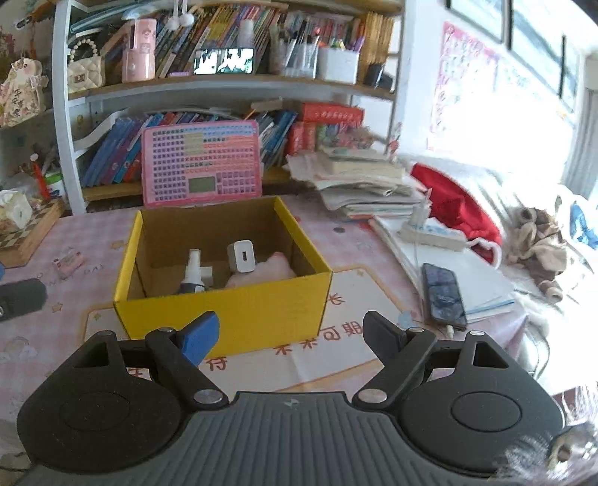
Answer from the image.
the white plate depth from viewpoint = can't see any white plate
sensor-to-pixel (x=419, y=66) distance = 94.8 centimeters
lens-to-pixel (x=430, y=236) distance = 57.5 centimeters
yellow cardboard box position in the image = (x=224, y=307)
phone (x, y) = (x=443, y=295)
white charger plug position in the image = (x=242, y=256)
